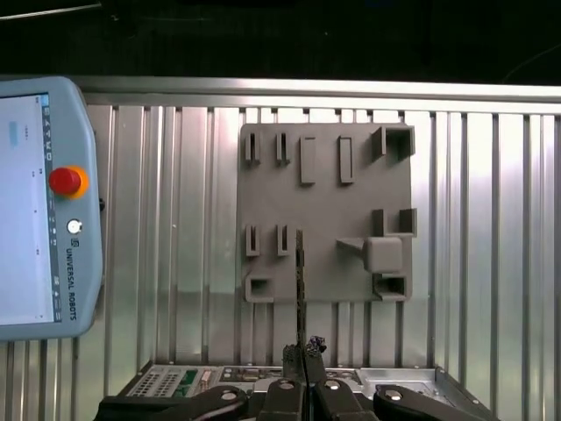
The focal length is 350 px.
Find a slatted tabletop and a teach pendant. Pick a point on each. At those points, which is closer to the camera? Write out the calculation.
Slatted tabletop: pixel (490, 220), depth ≈ 43.0 cm
Teach pendant: pixel (39, 211), depth ≈ 39.0 cm
Compare the depths: 39.0 < 43.0
Closer: teach pendant
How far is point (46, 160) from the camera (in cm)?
39.0
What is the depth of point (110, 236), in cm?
42.9
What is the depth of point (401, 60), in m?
1.244
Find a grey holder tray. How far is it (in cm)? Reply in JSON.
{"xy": [333, 202], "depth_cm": 42.1}
